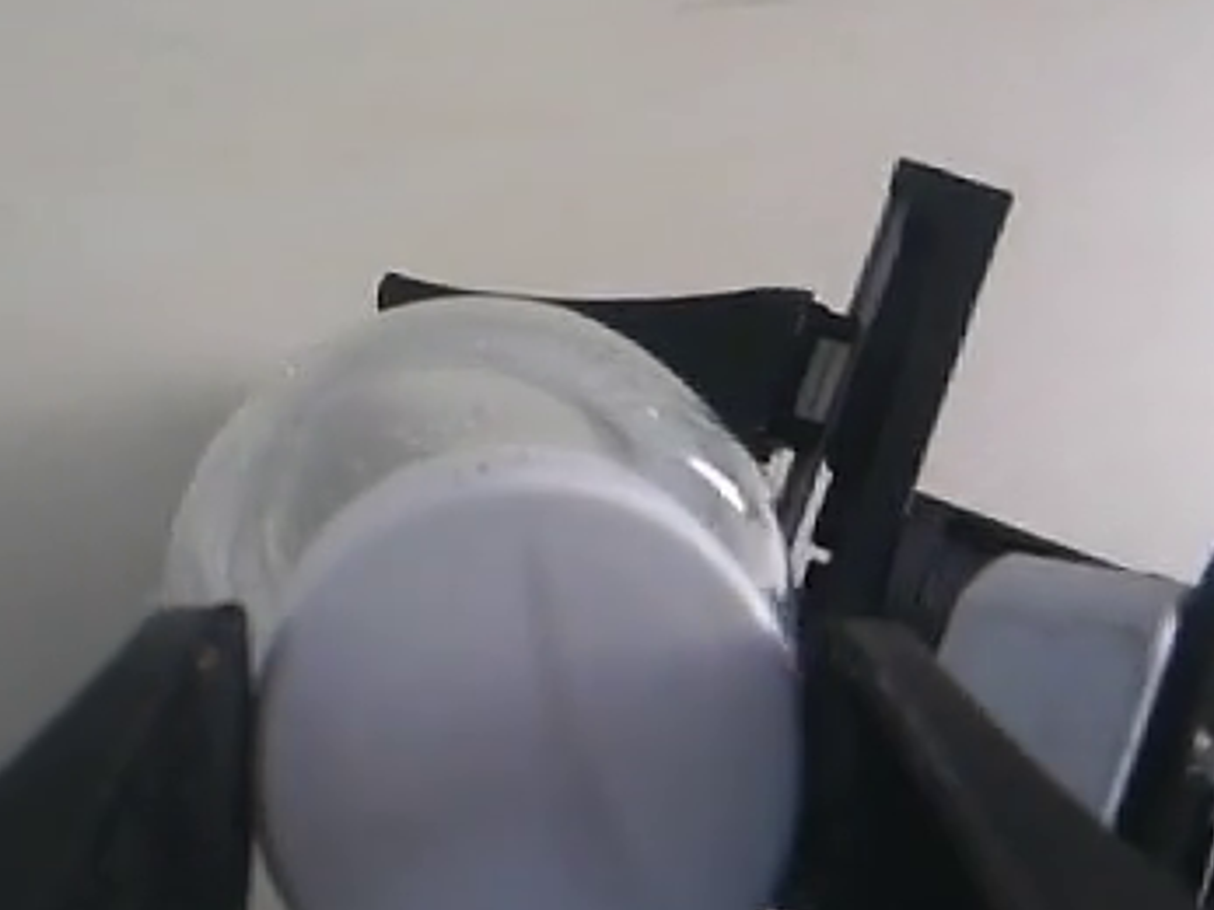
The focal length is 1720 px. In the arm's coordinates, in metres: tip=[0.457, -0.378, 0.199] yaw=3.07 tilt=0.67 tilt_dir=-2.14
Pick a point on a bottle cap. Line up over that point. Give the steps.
Bottle cap: pixel (526, 750)
Spot straight below the gripper: (109, 699)
Offset right in the picture ≈ -0.008 m (measured in the arm's xy plane; from this camera angle, the point appears right of the landing spot)
Offset up in the picture ≈ 0.000 m
Picture right, in the arm's axes = (cos(yaw), sin(yaw)) = (cos(3.07), sin(3.07)) = (-0.997, 0.072)
Picture up, in the arm's axes = (-sin(yaw), cos(yaw)) = (-0.072, -0.997)
Move = offset right × picture right + offset up × picture up = -0.008 × (-0.997, 0.072) + 0.000 × (-0.072, -0.997) = (0.008, -0.001) m
New position = tip + move = (0.457, -0.378) + (0.008, -0.001) = (0.465, -0.379) m
Length of the move = √(0.008² + (-0.001)²) = 0.008 m
Lined up before moving (within 0.02 m)? 0.008 < 0.02, so yes
